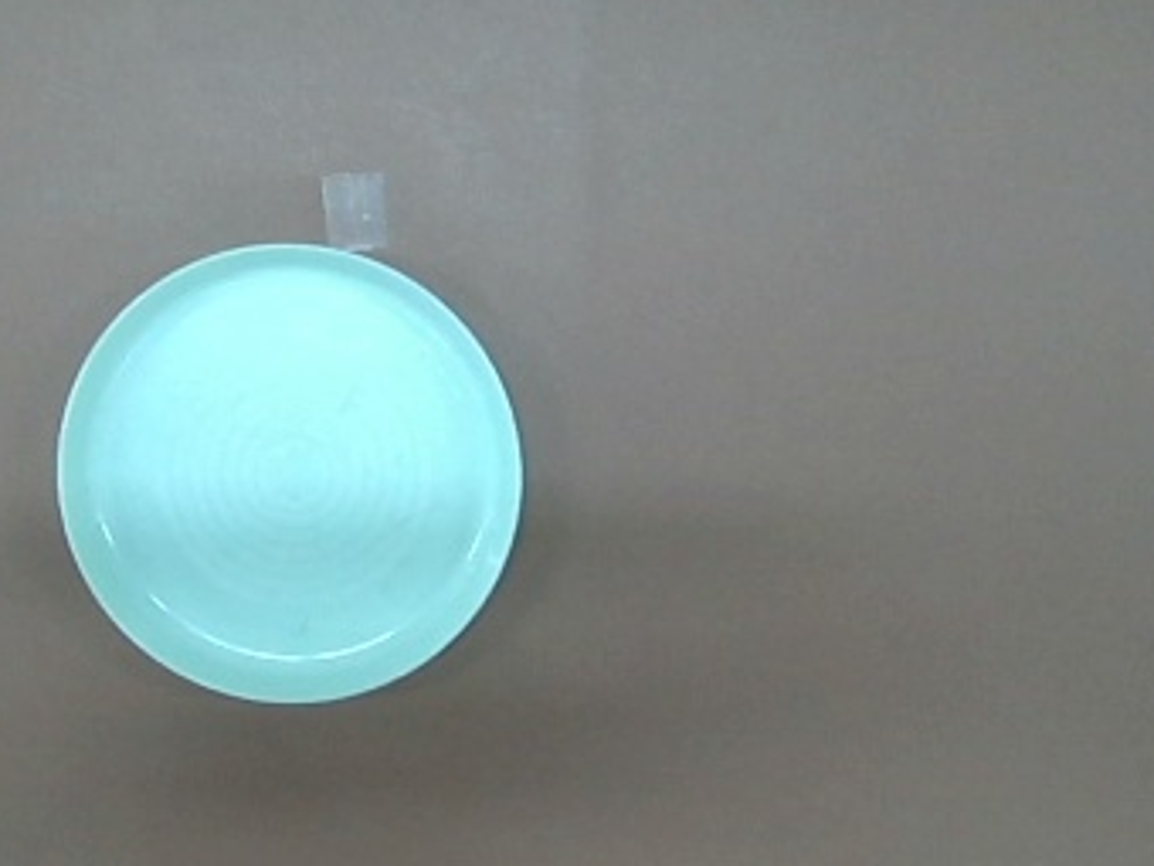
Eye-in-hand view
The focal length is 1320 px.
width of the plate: 18.5 cm
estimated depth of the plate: 53.6 cm
